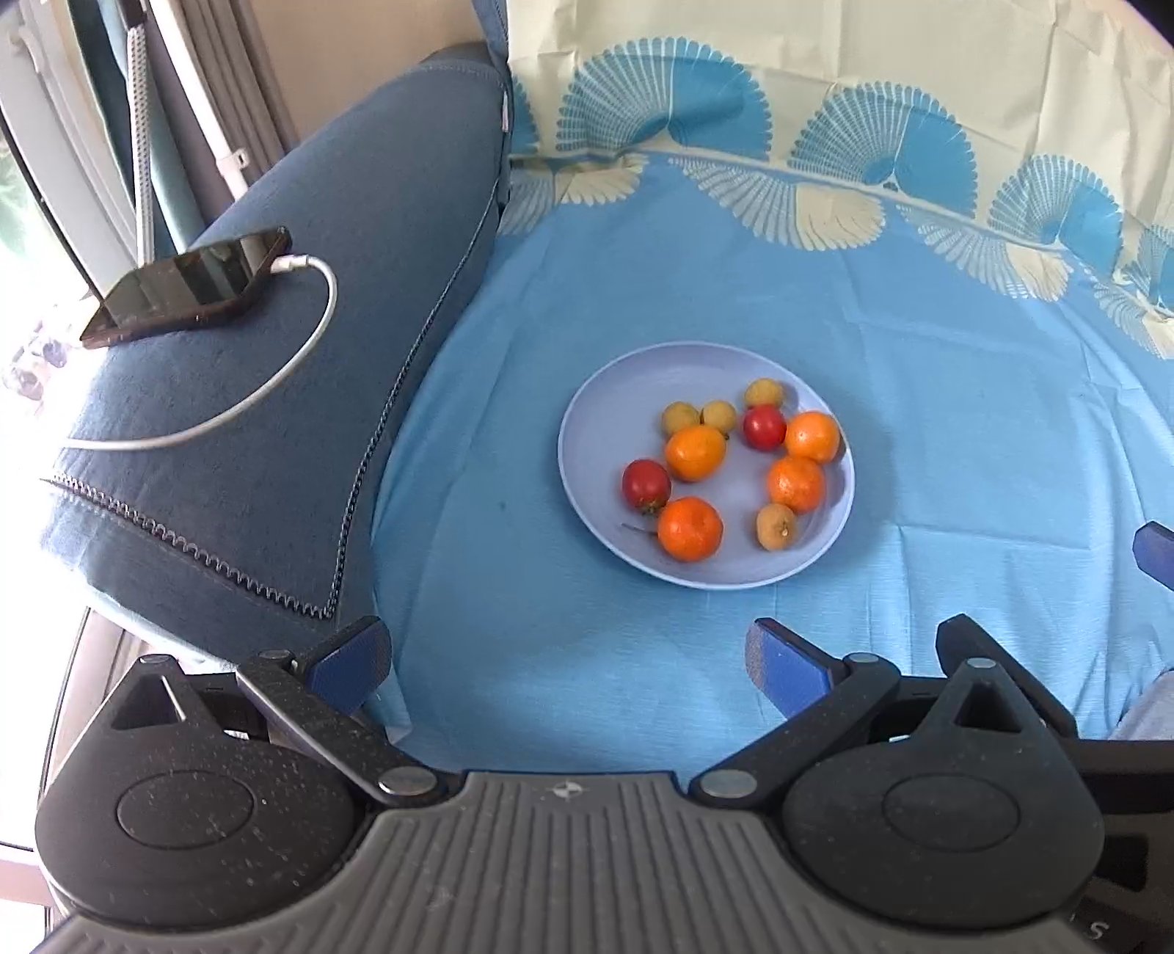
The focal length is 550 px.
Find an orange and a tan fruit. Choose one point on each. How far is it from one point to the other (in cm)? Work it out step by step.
Orange: pixel (690, 528), depth: about 31.1 cm
Tan fruit: pixel (776, 525), depth: about 31.5 cm
Difference across the image: about 5.6 cm
Depth difference = 31.5 - 31.1 = 0.4 cm
Total distance = sqrt(difference across the image^2 + depth difference^2) = sqrt(5.6^2 + 0.4^2) = 5.6 cm
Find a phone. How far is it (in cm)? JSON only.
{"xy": [205, 286], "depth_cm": 25.2}
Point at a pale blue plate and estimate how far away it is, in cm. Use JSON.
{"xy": [609, 428], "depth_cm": 37.4}
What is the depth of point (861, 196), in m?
0.543
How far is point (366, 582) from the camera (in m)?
0.325
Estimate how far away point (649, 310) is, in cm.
45.7
